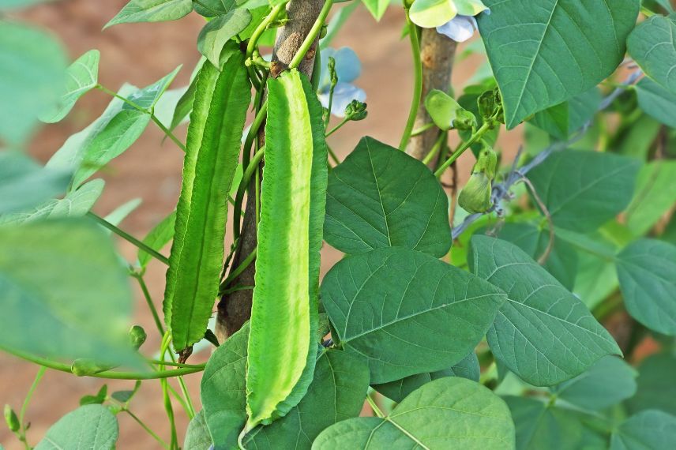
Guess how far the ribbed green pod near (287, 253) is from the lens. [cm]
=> 44.2 centimetres
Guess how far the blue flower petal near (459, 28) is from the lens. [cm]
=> 47.9 centimetres
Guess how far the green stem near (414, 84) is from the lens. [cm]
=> 55.0 centimetres
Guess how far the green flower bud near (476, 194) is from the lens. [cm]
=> 51.3 centimetres
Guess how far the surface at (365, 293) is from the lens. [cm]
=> 47.3 centimetres
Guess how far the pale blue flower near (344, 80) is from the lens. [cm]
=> 60.4 centimetres
